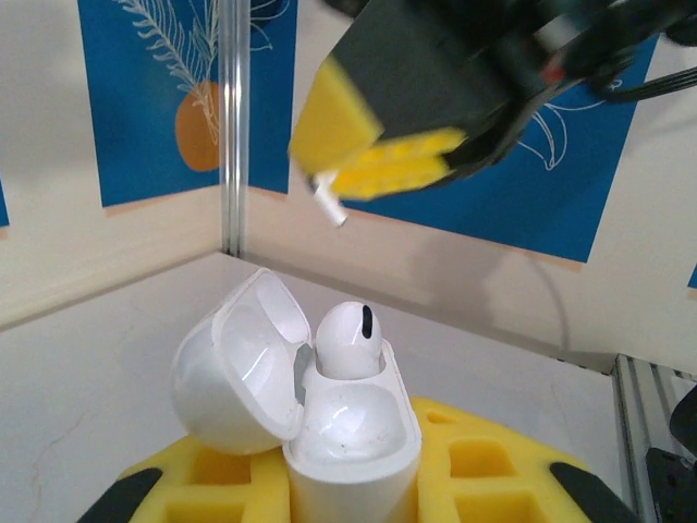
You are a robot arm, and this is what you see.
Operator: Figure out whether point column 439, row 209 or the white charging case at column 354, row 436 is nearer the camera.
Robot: white charging case at column 354, row 436
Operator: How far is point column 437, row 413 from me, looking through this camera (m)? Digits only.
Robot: 0.077
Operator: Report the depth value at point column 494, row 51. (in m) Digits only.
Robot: 0.144
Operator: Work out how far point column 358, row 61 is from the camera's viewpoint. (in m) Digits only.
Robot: 0.143
